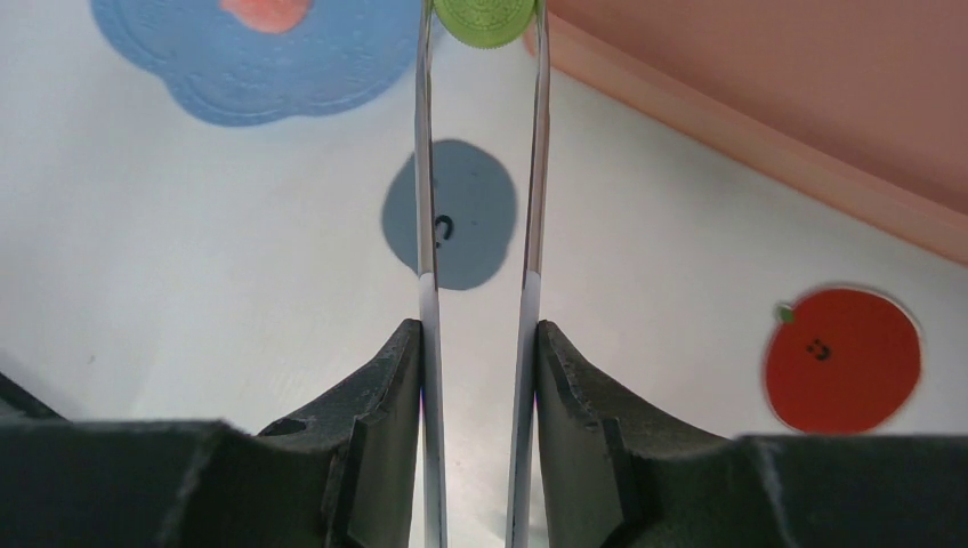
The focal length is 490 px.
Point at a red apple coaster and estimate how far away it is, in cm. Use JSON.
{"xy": [844, 357], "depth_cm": 27.0}
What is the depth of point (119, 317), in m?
0.337
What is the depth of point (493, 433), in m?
0.302
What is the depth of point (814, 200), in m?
0.268
